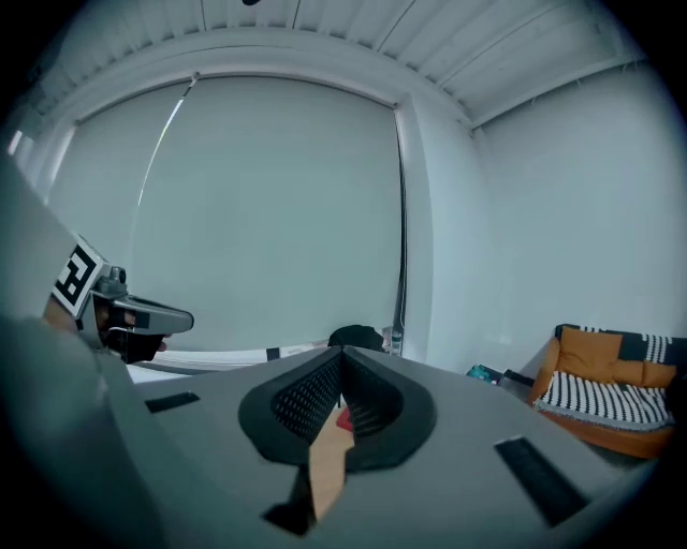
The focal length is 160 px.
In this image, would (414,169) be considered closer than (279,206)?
No

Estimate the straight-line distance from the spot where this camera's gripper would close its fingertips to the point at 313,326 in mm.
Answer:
860

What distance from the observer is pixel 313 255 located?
88.3 cm

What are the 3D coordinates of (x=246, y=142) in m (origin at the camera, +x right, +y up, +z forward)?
(-0.551, 0.737, 0.672)

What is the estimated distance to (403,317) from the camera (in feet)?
3.77

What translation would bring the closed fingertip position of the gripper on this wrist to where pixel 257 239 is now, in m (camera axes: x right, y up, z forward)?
(-0.440, 0.227, 0.649)

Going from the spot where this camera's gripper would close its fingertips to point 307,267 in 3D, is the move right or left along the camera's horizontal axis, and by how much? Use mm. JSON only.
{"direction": "left", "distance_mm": 199}

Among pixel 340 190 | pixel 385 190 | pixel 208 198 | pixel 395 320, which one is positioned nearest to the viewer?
pixel 208 198

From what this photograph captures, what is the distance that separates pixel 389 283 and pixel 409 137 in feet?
3.75

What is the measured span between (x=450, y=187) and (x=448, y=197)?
0.11 m

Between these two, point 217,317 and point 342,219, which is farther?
point 342,219

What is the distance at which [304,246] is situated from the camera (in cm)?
85.7

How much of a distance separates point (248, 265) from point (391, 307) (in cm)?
95.3

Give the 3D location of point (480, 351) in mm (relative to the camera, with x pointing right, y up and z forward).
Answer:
(1325, -760, 1226)

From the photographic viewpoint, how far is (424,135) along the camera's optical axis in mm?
892

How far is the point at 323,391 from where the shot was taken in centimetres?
8.7

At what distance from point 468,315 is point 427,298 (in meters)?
0.50

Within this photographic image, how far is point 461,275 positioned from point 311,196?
1.12 meters

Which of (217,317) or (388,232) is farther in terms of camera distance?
(388,232)

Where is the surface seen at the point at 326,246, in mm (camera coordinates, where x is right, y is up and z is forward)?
(-104, 158, 909)

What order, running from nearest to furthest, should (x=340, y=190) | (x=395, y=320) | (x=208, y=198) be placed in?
(x=208, y=198), (x=340, y=190), (x=395, y=320)

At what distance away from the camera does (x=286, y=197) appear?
796 millimetres

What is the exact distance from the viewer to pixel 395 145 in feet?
3.50

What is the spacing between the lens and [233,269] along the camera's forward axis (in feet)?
2.35

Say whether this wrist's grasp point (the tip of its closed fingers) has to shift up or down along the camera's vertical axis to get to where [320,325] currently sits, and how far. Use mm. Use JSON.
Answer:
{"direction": "down", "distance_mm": 252}

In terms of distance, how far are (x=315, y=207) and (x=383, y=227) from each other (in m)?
0.48

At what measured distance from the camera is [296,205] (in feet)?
2.70
